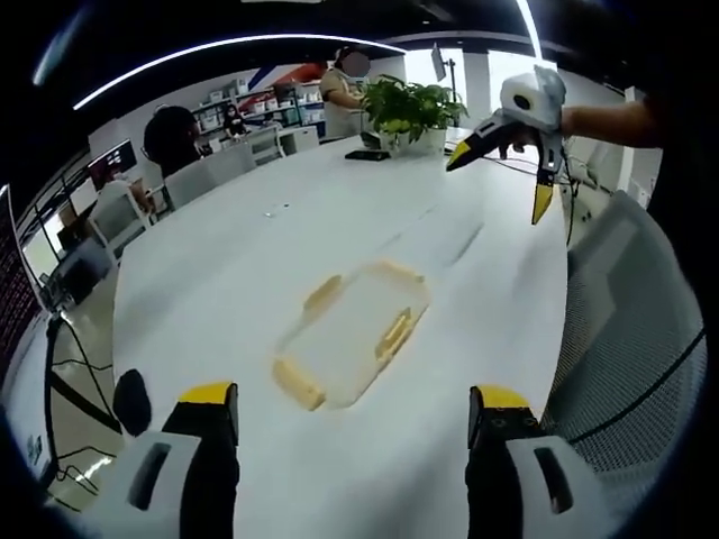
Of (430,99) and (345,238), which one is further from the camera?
(430,99)

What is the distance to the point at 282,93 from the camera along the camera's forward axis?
309.9 cm

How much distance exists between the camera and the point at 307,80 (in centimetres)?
427.7

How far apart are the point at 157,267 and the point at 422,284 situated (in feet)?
1.89

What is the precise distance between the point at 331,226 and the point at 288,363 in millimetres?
273

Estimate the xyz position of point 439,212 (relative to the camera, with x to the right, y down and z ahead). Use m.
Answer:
(0.162, -0.126, 0.433)

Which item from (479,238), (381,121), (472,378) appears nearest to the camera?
(472,378)

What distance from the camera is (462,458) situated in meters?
0.14

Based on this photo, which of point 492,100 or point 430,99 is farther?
point 492,100

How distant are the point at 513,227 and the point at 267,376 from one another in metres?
0.47

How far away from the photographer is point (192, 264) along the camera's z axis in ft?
1.32

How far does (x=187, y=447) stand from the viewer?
4.7 centimetres

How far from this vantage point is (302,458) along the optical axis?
0.506ft

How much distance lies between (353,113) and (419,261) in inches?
60.64

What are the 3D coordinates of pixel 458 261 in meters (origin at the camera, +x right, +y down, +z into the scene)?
(0.147, -0.024, 0.321)

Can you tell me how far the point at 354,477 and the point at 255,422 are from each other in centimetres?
10.5

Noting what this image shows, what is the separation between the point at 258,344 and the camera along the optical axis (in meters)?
0.25

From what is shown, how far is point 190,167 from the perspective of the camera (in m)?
0.79

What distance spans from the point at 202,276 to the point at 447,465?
1.457 feet

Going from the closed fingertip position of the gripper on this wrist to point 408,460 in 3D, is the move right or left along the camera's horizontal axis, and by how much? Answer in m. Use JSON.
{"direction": "right", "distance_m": 0.044}

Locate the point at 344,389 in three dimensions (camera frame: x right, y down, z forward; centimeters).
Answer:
(-1.2, 10.3, 20.3)

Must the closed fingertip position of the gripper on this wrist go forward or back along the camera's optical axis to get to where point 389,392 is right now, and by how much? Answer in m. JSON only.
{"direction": "forward", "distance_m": 0.073}

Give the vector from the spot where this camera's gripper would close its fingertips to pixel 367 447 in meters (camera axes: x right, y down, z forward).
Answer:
(0.012, 0.090, 0.036)

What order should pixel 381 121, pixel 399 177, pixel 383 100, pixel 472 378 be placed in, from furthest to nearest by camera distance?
pixel 381 121 > pixel 383 100 > pixel 399 177 > pixel 472 378

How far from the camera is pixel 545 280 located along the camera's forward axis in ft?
0.89

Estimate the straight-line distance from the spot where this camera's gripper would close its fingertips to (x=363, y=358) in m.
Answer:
0.11

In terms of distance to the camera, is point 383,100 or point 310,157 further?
point 310,157
